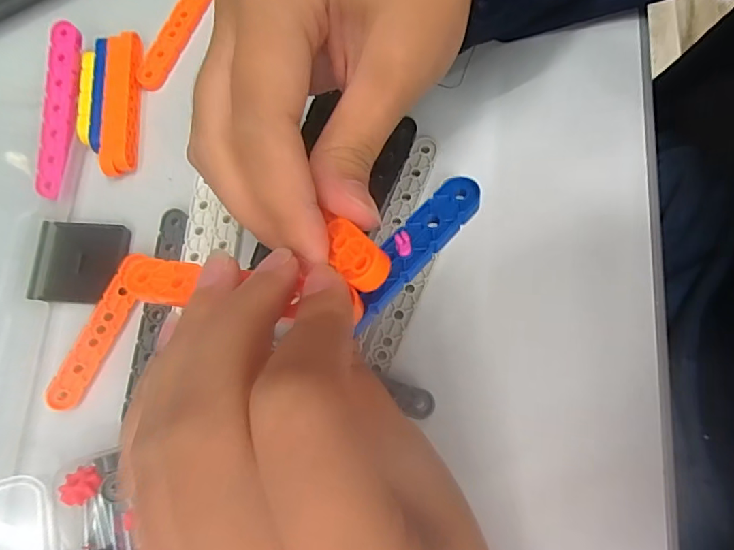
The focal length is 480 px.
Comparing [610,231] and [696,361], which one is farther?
[696,361]

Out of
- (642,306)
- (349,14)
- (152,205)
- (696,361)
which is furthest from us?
(696,361)

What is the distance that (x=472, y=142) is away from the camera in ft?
0.752

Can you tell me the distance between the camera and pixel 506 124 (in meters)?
0.231

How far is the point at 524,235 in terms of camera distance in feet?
0.723

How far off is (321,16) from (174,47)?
0.513 feet

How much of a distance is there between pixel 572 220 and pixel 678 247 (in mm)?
174

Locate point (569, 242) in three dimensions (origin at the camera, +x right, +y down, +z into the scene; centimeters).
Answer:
(9.3, -1.5, 21.8)

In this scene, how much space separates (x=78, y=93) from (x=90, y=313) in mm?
109

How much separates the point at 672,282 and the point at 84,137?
1.241ft

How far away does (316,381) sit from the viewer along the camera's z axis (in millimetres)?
85

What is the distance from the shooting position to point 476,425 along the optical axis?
0.204 metres

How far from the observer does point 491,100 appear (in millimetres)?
232

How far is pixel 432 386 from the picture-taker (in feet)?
0.683

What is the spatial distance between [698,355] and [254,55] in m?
0.336

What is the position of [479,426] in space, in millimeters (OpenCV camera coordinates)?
(48, 65, 204)

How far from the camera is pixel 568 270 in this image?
216 mm

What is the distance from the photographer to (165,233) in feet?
0.732

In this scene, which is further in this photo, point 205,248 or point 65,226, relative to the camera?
point 65,226

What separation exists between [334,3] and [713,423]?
1.089 ft

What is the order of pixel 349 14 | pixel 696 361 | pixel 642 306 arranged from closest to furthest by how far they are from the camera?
pixel 349 14, pixel 642 306, pixel 696 361

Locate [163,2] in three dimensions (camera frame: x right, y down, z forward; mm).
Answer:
(-113, -152, 265)
